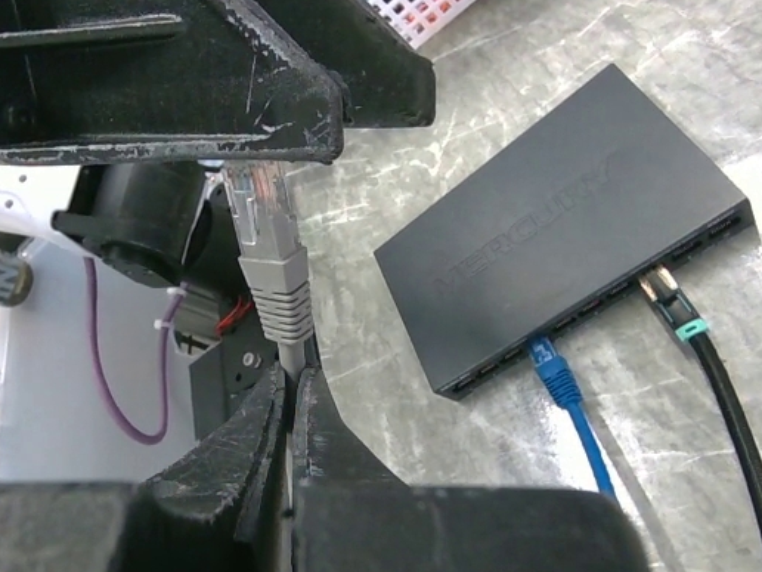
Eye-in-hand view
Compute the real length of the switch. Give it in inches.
6.2 inches
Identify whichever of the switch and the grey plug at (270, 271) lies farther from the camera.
the switch
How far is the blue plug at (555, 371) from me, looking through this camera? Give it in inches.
10.5 inches
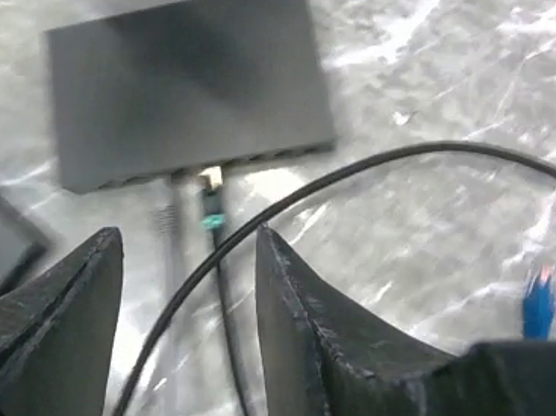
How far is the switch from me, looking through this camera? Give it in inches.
13.4 inches
